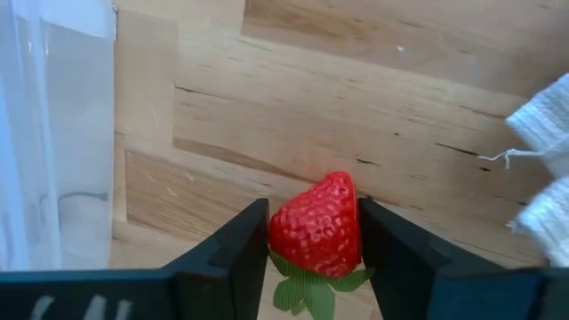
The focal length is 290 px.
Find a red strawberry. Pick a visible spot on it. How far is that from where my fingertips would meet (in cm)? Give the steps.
Where the fingertips would meet: pixel (315, 211), depth ≈ 10.9 cm
Red strawberry: pixel (315, 238), depth ≈ 8.9 cm
Ahead = object depth − fingertip depth = 8.9 − 10.9 = -2.0 cm
Right of the fingertips ≈ -0.2 cm
Down from the fingertips ≈ 0.5 cm
Straight-line distance = √(ahead² + right² + down²) = √((-2.0)² + (-0.2)² + 0.5²) = 2.1 cm
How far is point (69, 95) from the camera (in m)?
0.111
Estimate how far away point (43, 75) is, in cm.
11.0
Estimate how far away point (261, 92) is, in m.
0.099
